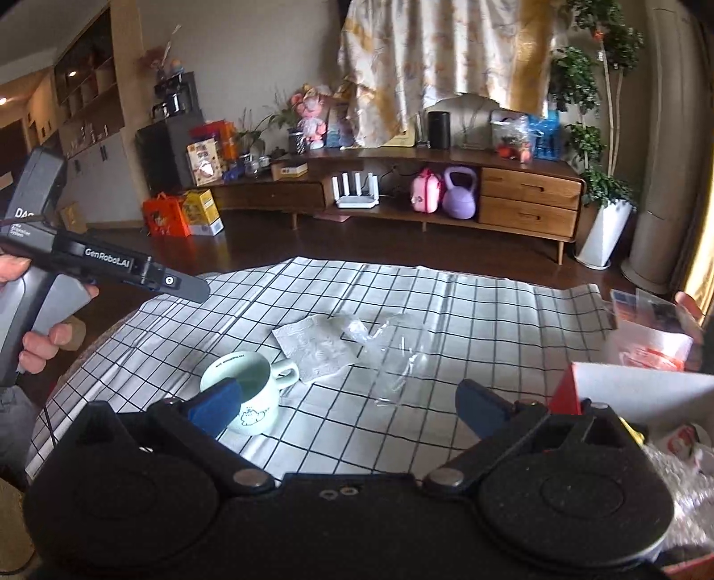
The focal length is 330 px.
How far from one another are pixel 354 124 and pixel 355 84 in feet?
0.789

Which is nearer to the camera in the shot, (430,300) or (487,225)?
(430,300)

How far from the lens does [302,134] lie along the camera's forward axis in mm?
1730

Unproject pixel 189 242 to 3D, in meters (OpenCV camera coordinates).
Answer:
(-1.121, -0.429, 2.115)

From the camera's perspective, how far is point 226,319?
0.557 metres

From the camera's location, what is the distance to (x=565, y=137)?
1.314 meters

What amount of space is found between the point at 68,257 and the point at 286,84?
2.085m

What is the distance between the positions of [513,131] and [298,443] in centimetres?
153.9

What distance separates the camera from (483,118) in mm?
1490

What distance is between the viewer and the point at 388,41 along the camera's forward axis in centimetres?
130.4

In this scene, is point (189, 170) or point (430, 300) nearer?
point (430, 300)

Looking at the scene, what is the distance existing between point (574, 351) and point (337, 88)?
1806mm

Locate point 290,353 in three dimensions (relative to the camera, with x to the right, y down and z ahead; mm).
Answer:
(-85, 71, 467)

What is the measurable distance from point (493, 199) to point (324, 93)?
1113 mm

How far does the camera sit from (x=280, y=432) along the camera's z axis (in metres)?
0.366

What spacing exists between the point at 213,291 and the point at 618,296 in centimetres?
76.5

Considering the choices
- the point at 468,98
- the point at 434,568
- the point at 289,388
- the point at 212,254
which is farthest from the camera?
the point at 212,254

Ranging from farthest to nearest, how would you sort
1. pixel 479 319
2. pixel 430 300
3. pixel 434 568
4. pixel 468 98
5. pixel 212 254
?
pixel 212 254, pixel 468 98, pixel 430 300, pixel 479 319, pixel 434 568

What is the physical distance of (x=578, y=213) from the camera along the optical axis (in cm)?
125.8

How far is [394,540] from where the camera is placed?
4.2 cm

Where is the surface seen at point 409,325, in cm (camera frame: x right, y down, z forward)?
(9.0, 3.3, 49.9)

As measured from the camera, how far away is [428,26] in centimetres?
117.4
